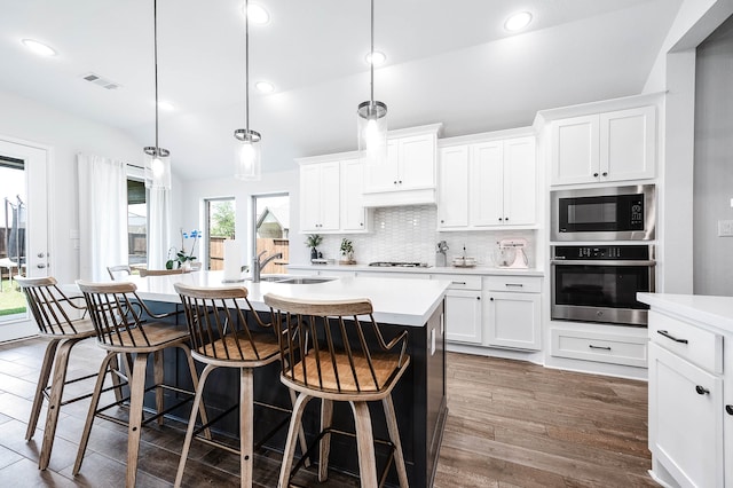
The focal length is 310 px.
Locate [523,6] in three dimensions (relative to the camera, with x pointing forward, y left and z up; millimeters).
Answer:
(2305, -1154, 1741)

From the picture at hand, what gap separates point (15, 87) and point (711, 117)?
670cm

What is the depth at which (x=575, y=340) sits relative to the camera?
2.84 m

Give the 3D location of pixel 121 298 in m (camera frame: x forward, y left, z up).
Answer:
(2.25, 1.75, -0.39)

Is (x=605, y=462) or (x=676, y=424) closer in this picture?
(x=676, y=424)

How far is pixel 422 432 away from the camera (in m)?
1.39

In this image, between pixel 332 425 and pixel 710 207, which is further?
pixel 710 207

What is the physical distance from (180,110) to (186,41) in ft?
5.08

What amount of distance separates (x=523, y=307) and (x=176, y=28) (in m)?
3.93

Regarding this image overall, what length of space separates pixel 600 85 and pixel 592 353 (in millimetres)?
2448

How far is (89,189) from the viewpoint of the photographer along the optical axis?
420 centimetres

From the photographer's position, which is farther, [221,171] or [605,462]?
[221,171]

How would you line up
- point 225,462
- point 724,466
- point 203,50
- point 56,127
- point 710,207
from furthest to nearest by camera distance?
point 56,127, point 203,50, point 710,207, point 225,462, point 724,466

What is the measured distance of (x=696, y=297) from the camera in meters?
1.49

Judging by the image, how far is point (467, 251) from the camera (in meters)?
3.83

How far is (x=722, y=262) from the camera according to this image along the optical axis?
7.79 ft

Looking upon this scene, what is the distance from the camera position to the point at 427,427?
142cm

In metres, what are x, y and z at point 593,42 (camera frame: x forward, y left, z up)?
(2.59, -1.87, 1.65)

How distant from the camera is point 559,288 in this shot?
289cm

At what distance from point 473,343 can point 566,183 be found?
1771mm

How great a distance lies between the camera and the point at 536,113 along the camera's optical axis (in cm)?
322

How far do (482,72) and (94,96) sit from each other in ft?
14.5

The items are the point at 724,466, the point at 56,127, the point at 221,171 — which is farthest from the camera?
the point at 221,171
